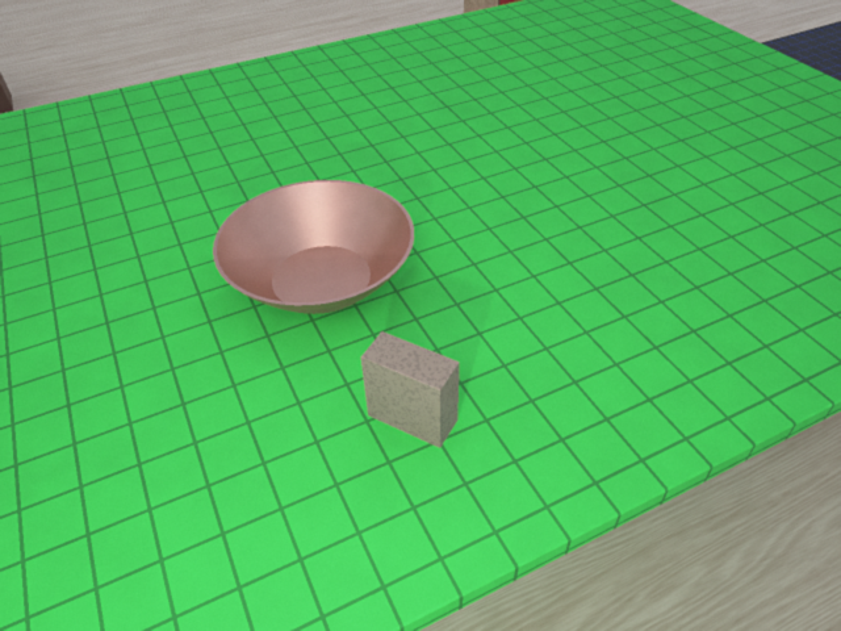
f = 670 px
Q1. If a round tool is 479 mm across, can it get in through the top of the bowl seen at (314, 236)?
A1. Nope.

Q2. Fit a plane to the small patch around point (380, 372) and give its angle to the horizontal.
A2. 89 degrees.

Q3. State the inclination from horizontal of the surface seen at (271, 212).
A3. 53 degrees.

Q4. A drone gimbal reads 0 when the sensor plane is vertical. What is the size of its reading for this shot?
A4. 45 degrees.

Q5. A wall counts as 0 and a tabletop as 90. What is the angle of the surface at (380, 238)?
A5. 41 degrees.

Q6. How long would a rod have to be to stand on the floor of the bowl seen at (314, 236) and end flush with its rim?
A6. 67 mm.

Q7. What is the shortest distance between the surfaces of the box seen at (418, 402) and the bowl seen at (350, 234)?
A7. 86 mm.

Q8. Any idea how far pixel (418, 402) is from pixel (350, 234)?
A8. 337 mm.

